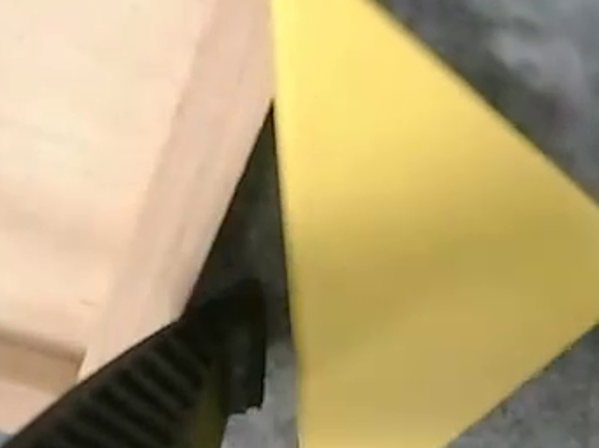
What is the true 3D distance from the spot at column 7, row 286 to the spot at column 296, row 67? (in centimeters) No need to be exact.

6

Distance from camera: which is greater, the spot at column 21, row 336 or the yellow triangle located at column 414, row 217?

spot at column 21, row 336

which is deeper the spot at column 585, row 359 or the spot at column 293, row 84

spot at column 585, row 359

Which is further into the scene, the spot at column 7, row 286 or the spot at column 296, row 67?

spot at column 7, row 286

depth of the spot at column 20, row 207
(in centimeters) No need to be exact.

11

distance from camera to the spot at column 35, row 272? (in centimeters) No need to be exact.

11

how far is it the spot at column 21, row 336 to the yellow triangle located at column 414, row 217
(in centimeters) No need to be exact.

6

